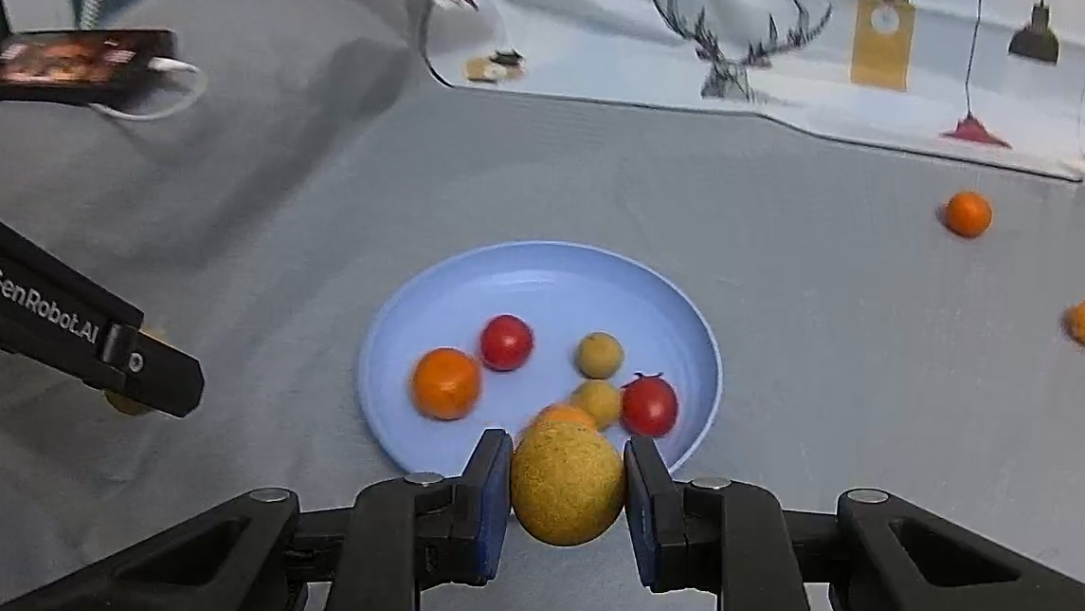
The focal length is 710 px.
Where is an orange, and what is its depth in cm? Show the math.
Pixel: (446, 377)
Edge pixels: (446, 347), (446, 419)
Apparent span = 419 - 347 = 72 px
Real span ≈ 3.8 cm
Distance from the camera = focal length · real span / apparent span = 710 · 3.8 / 72 = 37.5 cm
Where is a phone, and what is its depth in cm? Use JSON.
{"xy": [104, 64], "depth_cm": 35.4}
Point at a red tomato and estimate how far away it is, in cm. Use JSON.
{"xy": [505, 338], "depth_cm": 38.9}
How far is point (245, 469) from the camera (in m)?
0.343
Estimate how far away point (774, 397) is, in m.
0.390
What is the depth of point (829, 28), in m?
0.647
